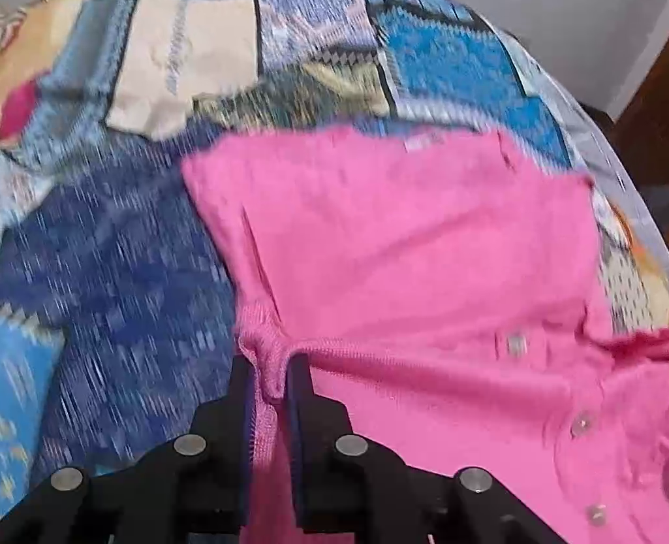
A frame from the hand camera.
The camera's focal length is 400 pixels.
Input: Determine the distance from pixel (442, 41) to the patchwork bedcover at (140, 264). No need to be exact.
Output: ~53 cm
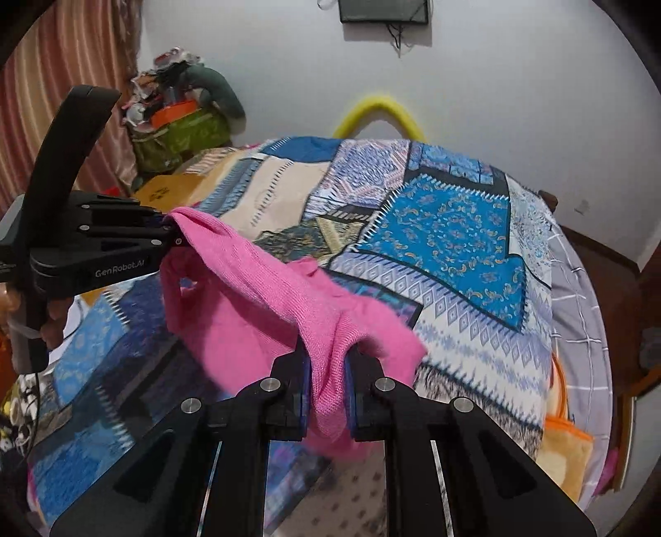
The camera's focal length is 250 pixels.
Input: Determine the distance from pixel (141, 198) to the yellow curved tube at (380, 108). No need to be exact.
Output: ~113 cm
